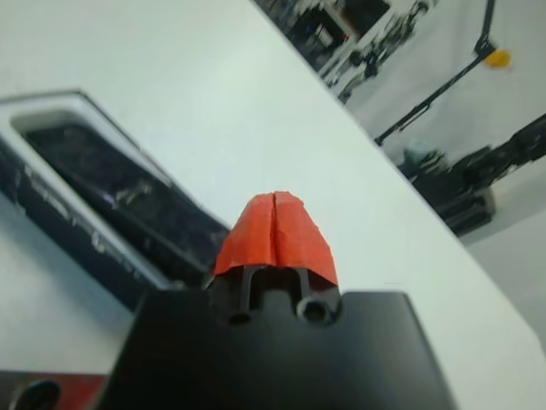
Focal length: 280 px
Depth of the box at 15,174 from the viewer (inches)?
The depth is 4 in.
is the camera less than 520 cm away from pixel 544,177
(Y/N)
Y.
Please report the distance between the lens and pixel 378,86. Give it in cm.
Close to 310 cm.
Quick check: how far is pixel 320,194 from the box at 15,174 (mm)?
Just about 235 mm.
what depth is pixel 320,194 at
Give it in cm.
Roughly 29 cm from the viewpoint.
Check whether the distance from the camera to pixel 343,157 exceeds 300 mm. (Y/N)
Y.
